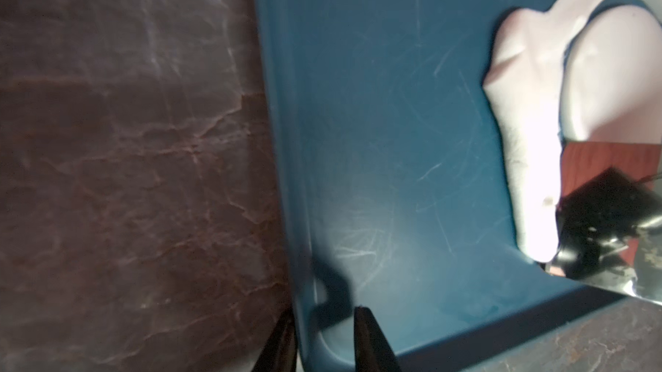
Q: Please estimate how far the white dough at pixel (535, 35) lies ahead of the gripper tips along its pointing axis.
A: 0.050 metres
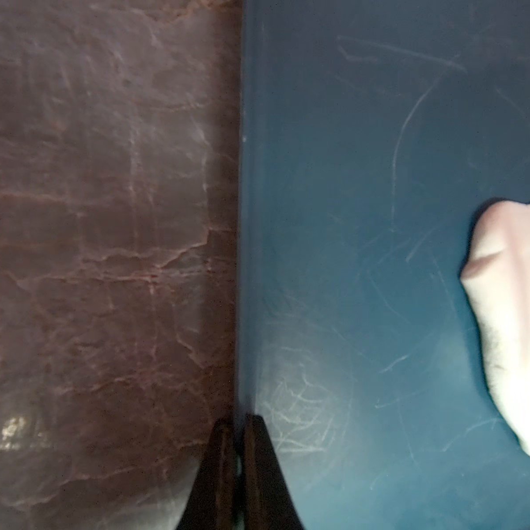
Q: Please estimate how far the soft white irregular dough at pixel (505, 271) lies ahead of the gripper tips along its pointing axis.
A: 0.030 metres
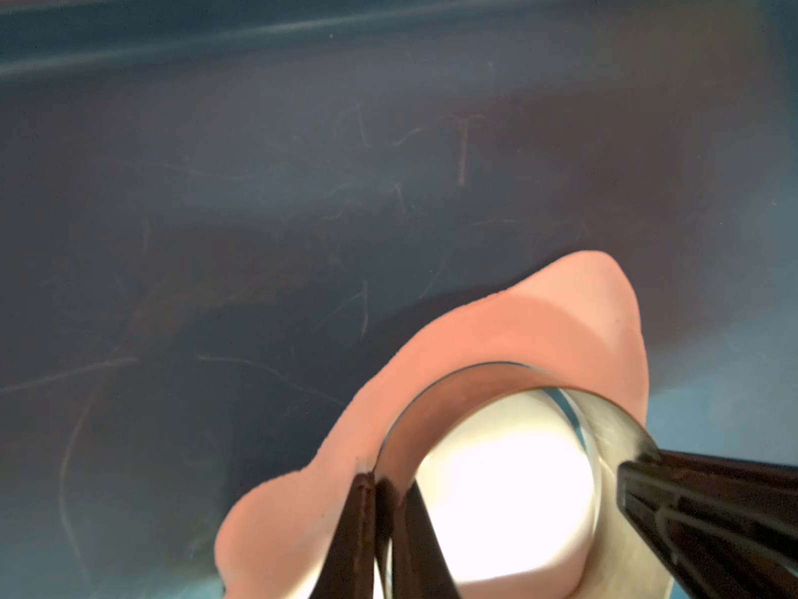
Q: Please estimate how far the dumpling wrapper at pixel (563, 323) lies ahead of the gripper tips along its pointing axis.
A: 0.038 metres
